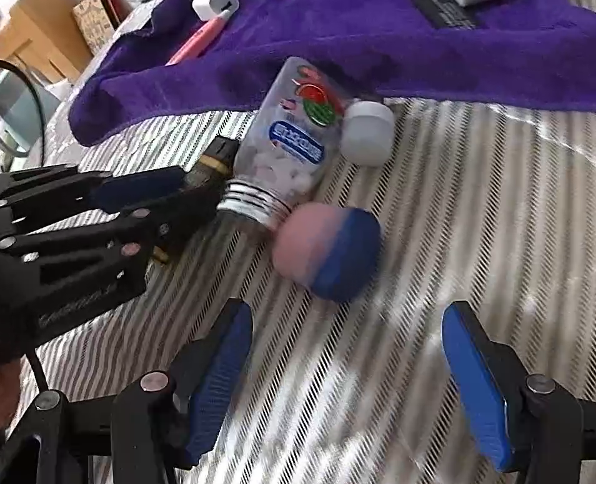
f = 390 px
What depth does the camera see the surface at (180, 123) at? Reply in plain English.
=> About 24.8 centimeters.
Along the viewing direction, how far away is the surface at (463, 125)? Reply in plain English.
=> 15.5 centimeters from the camera.
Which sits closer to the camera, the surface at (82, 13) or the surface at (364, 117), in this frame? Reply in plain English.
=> It looks like the surface at (364, 117) is nearer.
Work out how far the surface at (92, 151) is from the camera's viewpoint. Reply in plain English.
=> 29.3 centimeters or so.
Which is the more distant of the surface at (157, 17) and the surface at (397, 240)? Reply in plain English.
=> I'd go with the surface at (157, 17).
